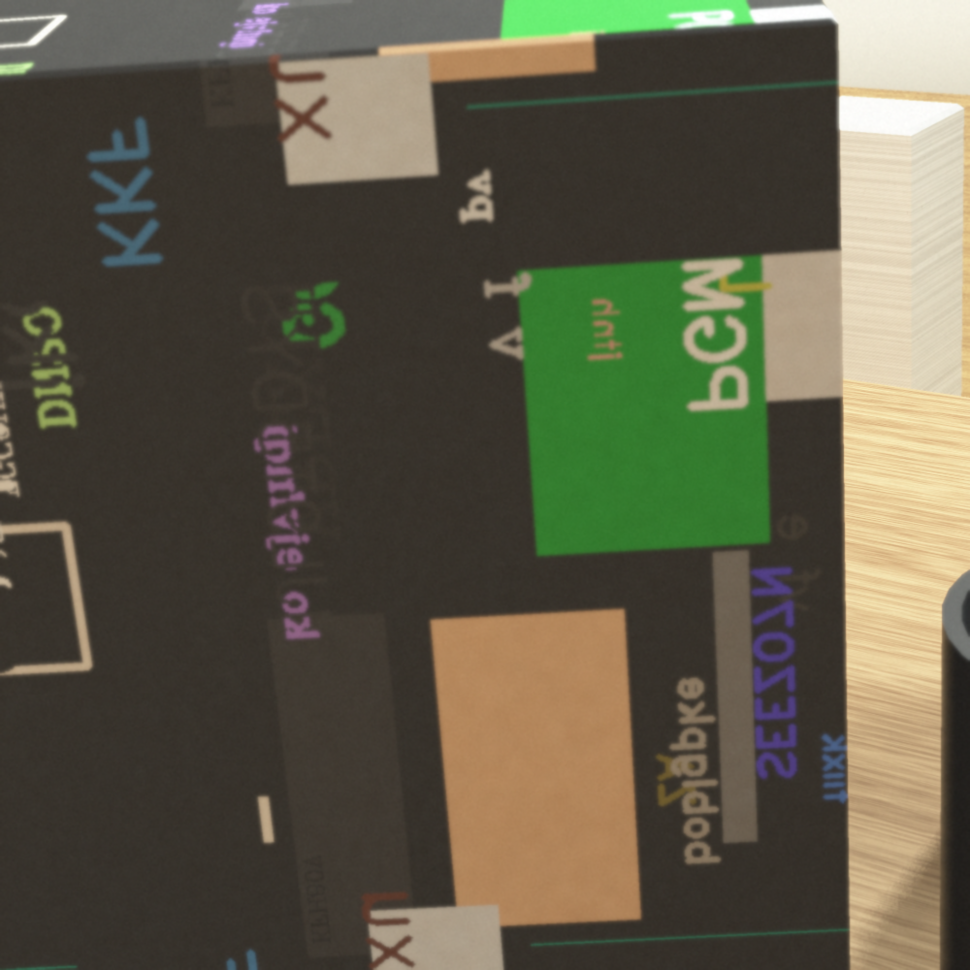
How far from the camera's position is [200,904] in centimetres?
33.5

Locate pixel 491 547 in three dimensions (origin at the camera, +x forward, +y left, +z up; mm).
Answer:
(311, -1, -9)

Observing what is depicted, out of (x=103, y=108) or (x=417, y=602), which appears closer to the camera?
(x=103, y=108)

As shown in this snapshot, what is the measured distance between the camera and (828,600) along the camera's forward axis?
0.313m

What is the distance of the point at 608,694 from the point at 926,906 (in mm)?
168

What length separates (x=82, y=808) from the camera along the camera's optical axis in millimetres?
329

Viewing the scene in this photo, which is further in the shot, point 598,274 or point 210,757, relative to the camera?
point 210,757

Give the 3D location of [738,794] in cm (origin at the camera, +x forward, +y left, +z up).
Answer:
(32.5, -3.8, -4.6)

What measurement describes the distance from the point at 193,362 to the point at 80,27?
55mm

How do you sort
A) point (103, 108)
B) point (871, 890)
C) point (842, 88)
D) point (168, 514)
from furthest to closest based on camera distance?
1. point (842, 88)
2. point (871, 890)
3. point (168, 514)
4. point (103, 108)

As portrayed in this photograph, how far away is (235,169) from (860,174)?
147.0cm

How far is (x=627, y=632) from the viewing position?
31.6cm

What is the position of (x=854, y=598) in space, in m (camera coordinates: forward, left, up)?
(0.599, -0.101, -0.031)

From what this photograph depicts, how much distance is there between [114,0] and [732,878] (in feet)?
0.540

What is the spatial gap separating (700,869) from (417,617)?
5.9 cm

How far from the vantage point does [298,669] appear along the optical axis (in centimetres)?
31.9

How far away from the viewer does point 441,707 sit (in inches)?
12.64

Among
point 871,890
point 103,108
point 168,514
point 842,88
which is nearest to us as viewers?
point 103,108

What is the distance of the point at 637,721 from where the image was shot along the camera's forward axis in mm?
321

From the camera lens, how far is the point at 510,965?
0.338 m

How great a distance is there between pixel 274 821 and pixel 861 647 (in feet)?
0.904

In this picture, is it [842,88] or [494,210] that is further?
[842,88]

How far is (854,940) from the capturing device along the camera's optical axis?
1.474 ft
